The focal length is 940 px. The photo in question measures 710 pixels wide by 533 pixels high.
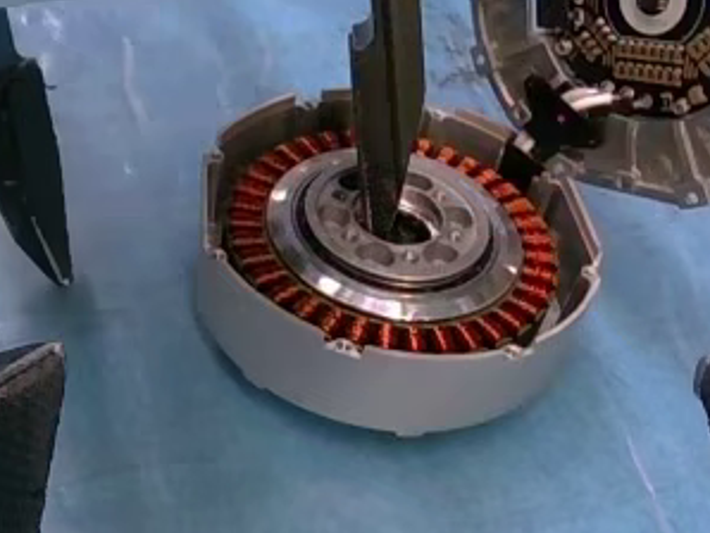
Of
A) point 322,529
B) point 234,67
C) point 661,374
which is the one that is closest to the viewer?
point 322,529

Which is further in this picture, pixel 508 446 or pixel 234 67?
pixel 234 67

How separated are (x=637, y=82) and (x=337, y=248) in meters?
0.077

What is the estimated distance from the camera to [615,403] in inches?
8.96

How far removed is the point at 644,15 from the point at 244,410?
121 millimetres

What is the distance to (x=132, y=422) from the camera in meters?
0.197

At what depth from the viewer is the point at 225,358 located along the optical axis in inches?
8.47

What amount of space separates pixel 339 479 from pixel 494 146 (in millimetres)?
95

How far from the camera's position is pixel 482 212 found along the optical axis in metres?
0.220

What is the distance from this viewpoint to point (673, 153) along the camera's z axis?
0.211m

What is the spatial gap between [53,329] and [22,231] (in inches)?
1.03

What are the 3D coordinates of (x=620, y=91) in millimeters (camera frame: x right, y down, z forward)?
(59, -39, 217)

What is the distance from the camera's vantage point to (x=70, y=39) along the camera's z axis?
12.17 inches

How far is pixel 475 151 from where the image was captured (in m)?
0.243

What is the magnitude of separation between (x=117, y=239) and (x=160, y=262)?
0.53 inches

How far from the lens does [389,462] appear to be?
0.202 metres

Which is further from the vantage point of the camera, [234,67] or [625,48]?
[234,67]

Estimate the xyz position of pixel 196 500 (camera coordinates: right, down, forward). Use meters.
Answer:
(-0.032, 0.047, 0.186)

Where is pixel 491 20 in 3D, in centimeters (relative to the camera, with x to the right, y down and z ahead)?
(3.2, -5.9, 22.9)

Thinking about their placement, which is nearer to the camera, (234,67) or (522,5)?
(522,5)

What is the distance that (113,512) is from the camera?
0.180 metres

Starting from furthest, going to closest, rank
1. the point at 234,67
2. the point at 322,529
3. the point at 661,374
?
the point at 234,67 > the point at 661,374 > the point at 322,529

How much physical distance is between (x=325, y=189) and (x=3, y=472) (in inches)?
5.59
